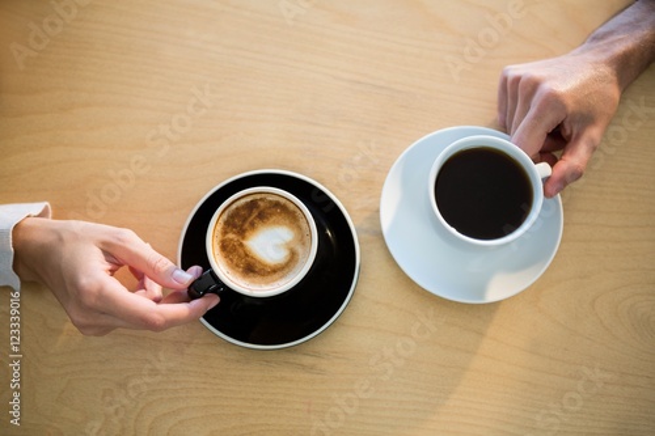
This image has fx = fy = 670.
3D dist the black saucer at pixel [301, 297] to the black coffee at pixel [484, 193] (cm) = 17.7
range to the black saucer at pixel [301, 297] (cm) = 58.2
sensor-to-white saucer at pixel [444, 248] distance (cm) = 57.8
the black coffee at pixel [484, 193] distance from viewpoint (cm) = 55.6
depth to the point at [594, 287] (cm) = 59.7
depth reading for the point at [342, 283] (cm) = 58.2
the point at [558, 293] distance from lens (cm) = 59.7
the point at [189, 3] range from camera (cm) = 63.7
